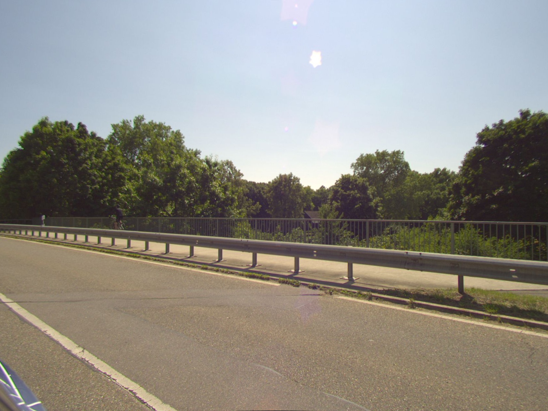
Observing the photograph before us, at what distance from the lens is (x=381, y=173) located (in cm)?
7751

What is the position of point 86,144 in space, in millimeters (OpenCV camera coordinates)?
(-20279, -6467, 37207)

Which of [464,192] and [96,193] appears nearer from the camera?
[464,192]

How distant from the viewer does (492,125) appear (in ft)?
105

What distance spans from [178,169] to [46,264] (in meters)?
16.5

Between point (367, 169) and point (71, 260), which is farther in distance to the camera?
point (367, 169)

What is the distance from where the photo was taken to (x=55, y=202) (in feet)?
109

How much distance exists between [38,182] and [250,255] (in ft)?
106

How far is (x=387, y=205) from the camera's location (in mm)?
68925

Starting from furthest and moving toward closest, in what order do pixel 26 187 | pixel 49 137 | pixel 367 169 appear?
pixel 367 169 → pixel 49 137 → pixel 26 187

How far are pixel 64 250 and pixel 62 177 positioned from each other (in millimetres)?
25780

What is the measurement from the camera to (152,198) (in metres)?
24.4

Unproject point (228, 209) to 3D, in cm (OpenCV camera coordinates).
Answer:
(-328, 27, 2493)

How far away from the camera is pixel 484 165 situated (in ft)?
105

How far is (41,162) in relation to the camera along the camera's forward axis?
33755 millimetres

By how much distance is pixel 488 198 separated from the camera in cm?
2973

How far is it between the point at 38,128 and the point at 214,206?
24367mm

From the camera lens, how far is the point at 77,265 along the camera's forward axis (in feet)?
29.4

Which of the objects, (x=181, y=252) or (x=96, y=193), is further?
(x=96, y=193)

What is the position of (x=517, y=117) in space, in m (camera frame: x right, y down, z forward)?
(22.98, -8.05, 31.99)

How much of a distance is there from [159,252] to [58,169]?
29.9m

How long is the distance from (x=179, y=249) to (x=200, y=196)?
13.7m

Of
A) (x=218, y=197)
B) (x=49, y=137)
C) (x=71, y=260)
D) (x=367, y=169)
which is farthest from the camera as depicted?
(x=367, y=169)
